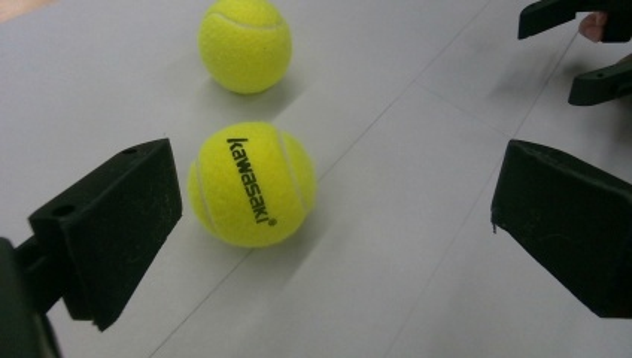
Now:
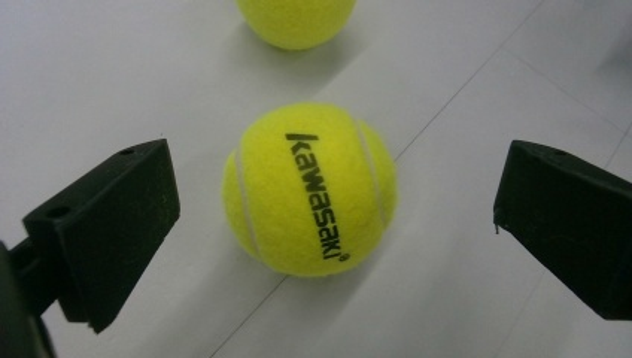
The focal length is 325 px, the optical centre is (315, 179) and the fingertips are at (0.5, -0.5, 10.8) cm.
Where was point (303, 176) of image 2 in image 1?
[237, 163]
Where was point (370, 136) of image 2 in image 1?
[288, 140]
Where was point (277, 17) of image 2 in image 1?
[231, 69]
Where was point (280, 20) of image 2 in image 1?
[233, 71]
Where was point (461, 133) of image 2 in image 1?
[383, 146]
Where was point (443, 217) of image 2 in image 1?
[368, 208]
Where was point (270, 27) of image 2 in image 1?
[227, 77]
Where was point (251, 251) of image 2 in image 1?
[208, 226]
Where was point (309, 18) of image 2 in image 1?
[254, 69]
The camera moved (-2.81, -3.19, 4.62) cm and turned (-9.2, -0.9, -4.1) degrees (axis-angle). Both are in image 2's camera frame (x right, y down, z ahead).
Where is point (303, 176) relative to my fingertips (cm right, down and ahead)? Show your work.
Match in image 1: (237, 163)
Lens distortion: small
With the camera's turn undone = (237, 163) rotated by (9.2, 0.9, 4.1) degrees = (244, 104)
Disparity in y = 104 - 176 = -72 px
Pixels from centre = 104 - 179 = -75 px
Depth = (focal length * move down - pixels from centre * move ahead) / disparity = (325 * (-3.19) - (-75) * 4.62) / (-72) = (-1036.75 - (-346.5)) / (-72) = -690.25 / (-72) = 9.6 cm
Right of the camera = (x - centre x) * depth / focal length = (303 - 315) * 9.6 / 325 = -0.4 cm
Down from the camera = (y - centre y) * depth / focal length = (176 - 179) * 9.6 / 325 = -0.1 cm
Offset = (right, down, depth) - fingertips = (-0.4, -0.1, 9.6) - (0.5, -0.5, 10.8) = (-0.9, 0.4, -1.2) cm
Between the fingers? yes
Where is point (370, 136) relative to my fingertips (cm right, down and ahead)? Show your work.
Match in image 1: (288, 140)
Lens distortion: small
With the camera's turn undone = (288, 140) rotated by (9.2, 0.9, 4.1) degrees = (297, 84)
Disparity in x = 297 - 370 = -73 px
Pixels from centre = 297 - 315 = -18 px
Depth = (focal length * move right - pixels from centre * move ahead) / disparity = (325 * (-2.81) - (-18) * 4.62) / (-73) = (-913.25 - (-83.16)) / (-73) = -830.09 / (-73) = 11.4 cm
Right of the camera = (x - centre x) * depth / focal length = (370 - 315) * 11.4 / 325 = 1.9 cm
Down from the camera = (y - centre y) * depth / focal length = (136 - 179) * 11.4 / 325 = -1.5 cm
Offset = (right, down, depth) - fingertips = (1.9, -1.5, 11.4) - (0.5, -0.5, 10.8) = (1.4, -1.0, 0.6) cm
Between the fingers? maybe
